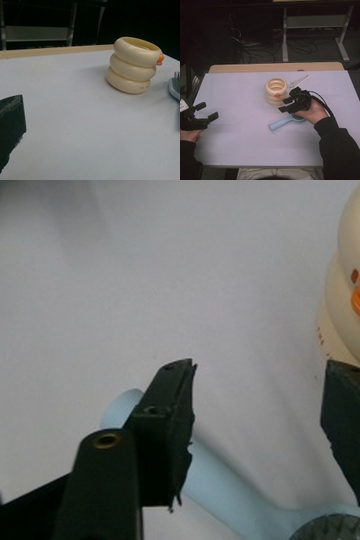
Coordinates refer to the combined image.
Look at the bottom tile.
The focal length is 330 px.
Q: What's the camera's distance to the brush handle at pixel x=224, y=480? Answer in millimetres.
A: Roughly 158 mm
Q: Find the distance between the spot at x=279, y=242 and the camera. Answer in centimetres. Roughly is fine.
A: Roughly 24 cm
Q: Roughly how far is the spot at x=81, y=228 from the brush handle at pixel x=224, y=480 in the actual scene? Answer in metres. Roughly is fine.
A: Roughly 0.25 m
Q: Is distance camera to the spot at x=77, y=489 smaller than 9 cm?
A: Yes
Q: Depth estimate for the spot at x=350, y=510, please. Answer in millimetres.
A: Roughly 141 mm
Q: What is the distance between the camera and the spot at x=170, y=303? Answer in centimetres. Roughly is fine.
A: Roughly 24 cm
